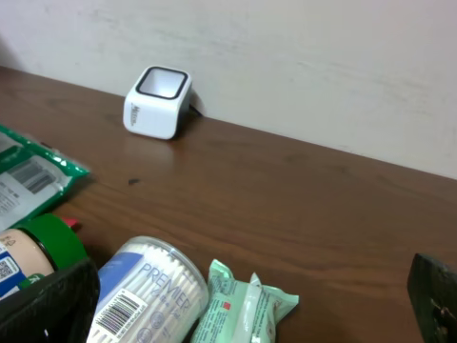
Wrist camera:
If the white cube scanner at x=156, y=104 and the mint wipes pack at x=248, y=306 traded places, would the white cube scanner at x=156, y=104 end up to the right or left of the mint wipes pack at x=248, y=306?

Right

If a crop box centered on the white cube scanner at x=156, y=104 were slid until it was centered on the mint wipes pack at x=248, y=306, would it slide left or right?

Right

